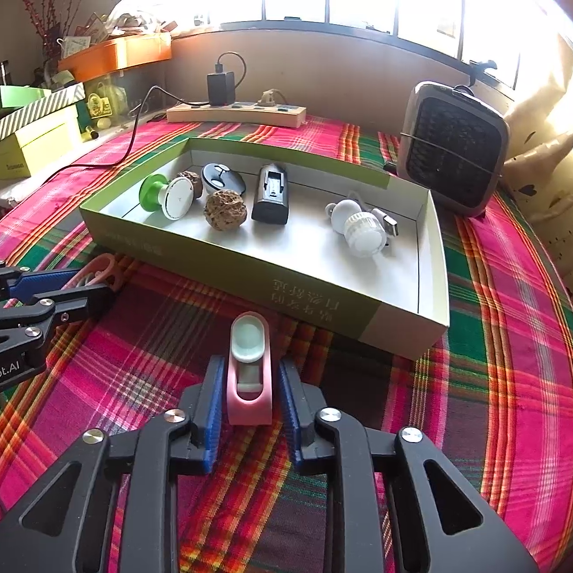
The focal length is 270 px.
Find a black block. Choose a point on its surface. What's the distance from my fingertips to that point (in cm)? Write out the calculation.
Where the fingertips would meet: pixel (250, 370), depth ≈ 12.9 cm
Black block: pixel (270, 199), depth ≈ 18.4 cm
Forward = object depth - fingertip depth = 18.4 - 12.9 = 5.5 cm
Right of the fingertips ≈ 1.5 cm
Down from the fingertips ≈ -10.5 cm
Straight-line distance = √(forward² + right² + down²) = √(5.5² + 1.5² + (-10.5)²) = 11.9 cm
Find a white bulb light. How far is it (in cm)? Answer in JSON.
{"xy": [361, 229], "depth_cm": 16.0}
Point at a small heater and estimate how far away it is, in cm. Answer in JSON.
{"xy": [453, 146], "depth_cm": 17.8}
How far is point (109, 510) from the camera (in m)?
0.047
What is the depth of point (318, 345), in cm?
13.6
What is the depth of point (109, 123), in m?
0.465
